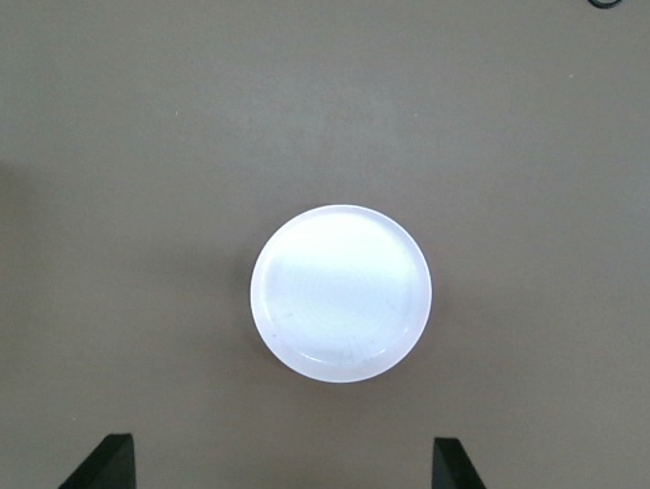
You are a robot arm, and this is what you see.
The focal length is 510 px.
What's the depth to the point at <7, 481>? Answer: approx. 540 millimetres
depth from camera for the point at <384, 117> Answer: approx. 514 millimetres
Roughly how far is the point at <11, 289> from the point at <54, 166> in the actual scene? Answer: approx. 138 millimetres
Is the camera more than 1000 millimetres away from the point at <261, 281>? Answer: no
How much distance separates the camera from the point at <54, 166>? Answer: approx. 516 millimetres
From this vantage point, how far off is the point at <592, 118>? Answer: approx. 516 millimetres
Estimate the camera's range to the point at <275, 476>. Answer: approx. 545 millimetres
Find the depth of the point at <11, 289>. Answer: approx. 525 millimetres
